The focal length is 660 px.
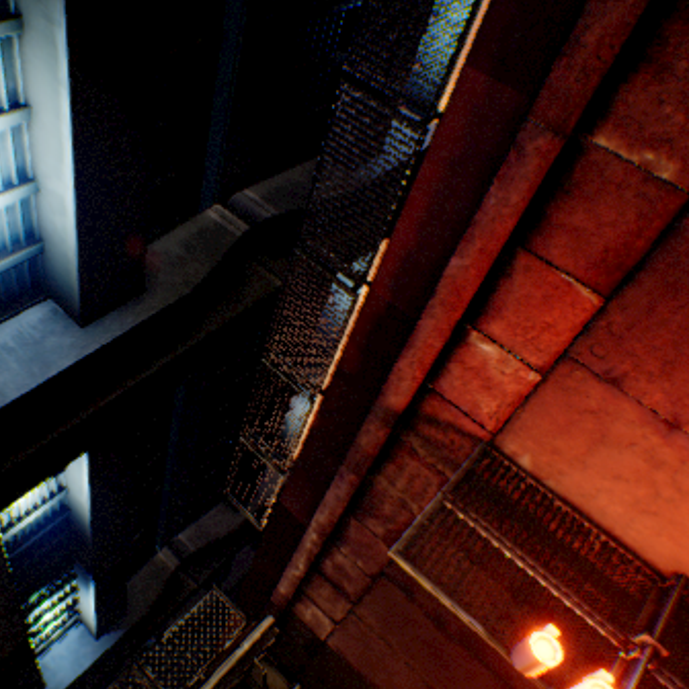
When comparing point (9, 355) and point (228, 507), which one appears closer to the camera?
point (9, 355)

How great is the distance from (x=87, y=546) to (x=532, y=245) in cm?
2455

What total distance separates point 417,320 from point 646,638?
396cm

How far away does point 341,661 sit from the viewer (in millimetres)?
14485

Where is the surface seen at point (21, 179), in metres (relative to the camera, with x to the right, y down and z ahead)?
(-6.99, -3.57, 13.22)

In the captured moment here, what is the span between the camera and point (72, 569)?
29455 mm

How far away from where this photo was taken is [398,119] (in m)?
7.29

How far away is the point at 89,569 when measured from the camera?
27.5 metres

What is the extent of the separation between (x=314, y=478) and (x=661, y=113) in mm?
8041

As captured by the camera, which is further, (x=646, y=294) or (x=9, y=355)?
(x=9, y=355)

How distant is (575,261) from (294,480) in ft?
23.7

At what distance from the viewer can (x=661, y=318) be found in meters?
6.52

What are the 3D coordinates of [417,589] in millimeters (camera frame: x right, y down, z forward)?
(1113, 4062, 11219)

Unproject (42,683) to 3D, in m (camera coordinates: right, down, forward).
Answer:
(-15.58, 17.48, 31.58)

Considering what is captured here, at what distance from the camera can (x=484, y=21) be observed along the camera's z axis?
6.21 m

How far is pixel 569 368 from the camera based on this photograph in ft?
24.2

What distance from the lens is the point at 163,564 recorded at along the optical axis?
1497 inches

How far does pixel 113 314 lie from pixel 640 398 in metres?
12.7

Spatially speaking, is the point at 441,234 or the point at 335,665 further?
the point at 335,665

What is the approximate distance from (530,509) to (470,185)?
4.20 meters

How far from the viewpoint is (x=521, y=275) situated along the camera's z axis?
7.07 m

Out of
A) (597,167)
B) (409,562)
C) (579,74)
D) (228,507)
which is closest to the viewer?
(579,74)

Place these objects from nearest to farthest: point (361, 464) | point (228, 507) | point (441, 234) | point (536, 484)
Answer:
point (441, 234) < point (536, 484) < point (361, 464) < point (228, 507)
